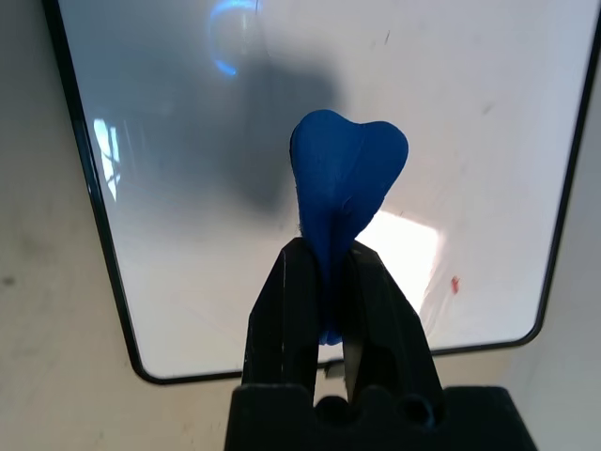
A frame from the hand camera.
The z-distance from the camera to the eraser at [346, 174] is 11 centimetres.
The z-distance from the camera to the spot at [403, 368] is 7 centimetres.
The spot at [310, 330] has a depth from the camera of 8 centimetres.
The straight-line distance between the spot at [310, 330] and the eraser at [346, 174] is 5 centimetres.
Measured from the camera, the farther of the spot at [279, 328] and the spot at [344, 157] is the spot at [344, 157].
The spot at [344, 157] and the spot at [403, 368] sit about 6 centimetres from each other.
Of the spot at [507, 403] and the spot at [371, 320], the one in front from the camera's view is the spot at [507, 403].
